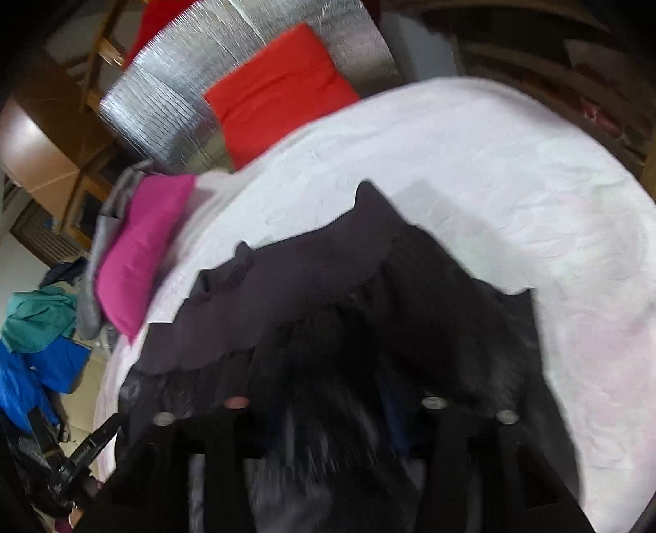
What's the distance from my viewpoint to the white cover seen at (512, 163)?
Close to 19.7 cm.
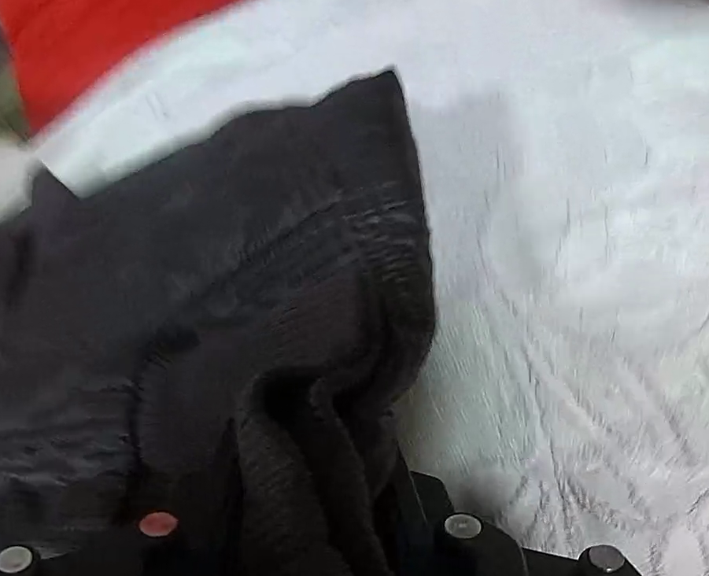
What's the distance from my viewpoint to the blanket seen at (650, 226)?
Close to 14.9 cm.
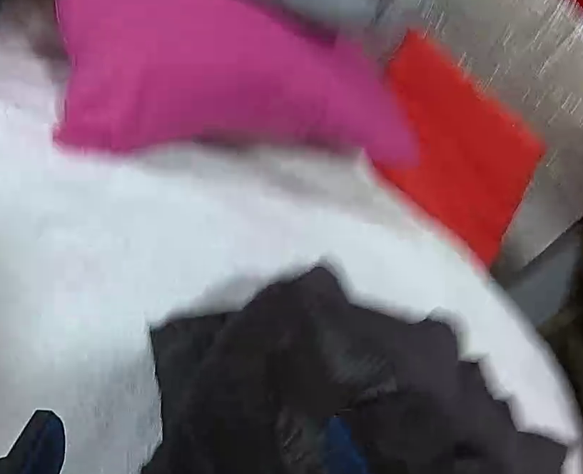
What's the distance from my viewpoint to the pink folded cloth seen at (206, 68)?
Close to 32.1 cm.
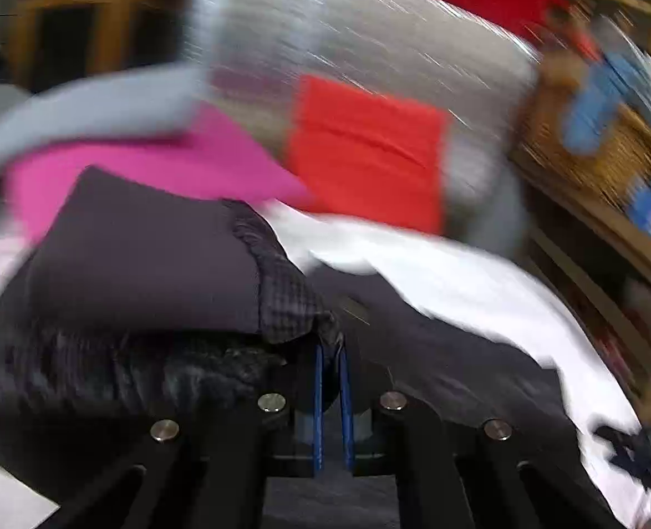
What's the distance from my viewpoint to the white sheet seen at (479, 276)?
Close to 63.4 cm.
